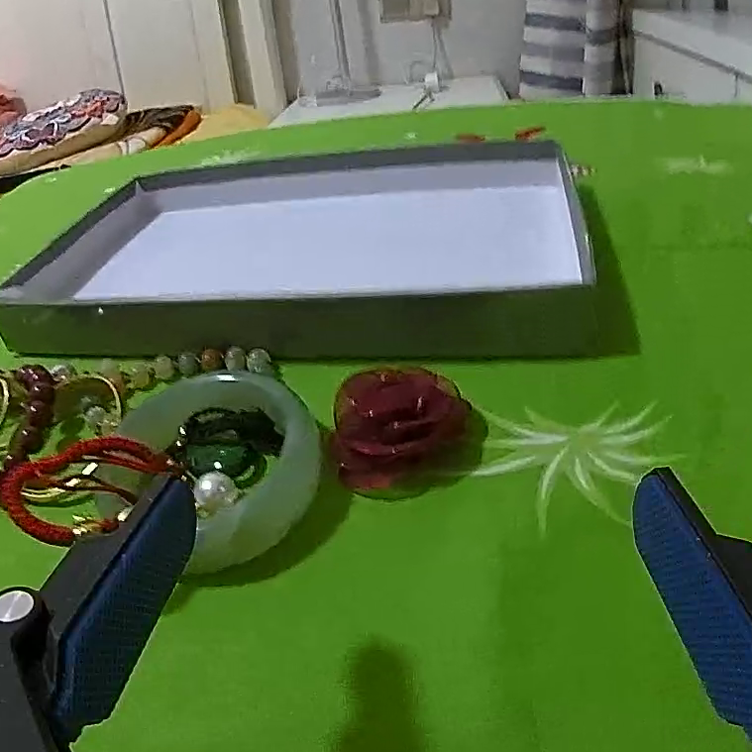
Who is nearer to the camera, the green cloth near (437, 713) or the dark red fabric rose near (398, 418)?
The green cloth is closest.
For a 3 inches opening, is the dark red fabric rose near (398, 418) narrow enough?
yes
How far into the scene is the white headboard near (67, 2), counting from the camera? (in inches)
The camera is 50.8 inches from the white headboard near (67, 2).
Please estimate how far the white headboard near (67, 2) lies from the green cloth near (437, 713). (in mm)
Best guess: 1774 millimeters.
